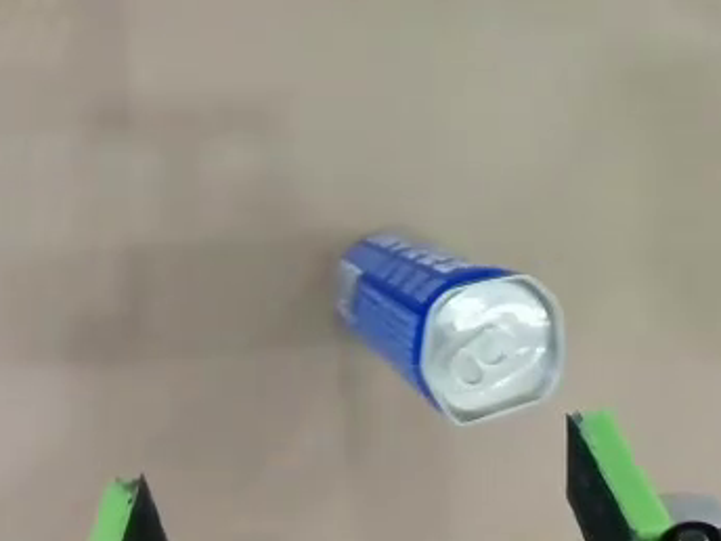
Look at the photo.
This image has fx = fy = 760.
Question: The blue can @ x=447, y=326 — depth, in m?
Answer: Estimated at 0.237 m.

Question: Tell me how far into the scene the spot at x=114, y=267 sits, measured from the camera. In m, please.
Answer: Roughly 0.324 m.

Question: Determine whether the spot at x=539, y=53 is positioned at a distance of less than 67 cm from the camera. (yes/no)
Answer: Yes.

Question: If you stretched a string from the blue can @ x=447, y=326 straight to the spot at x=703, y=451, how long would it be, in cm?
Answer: roughly 31.7 cm

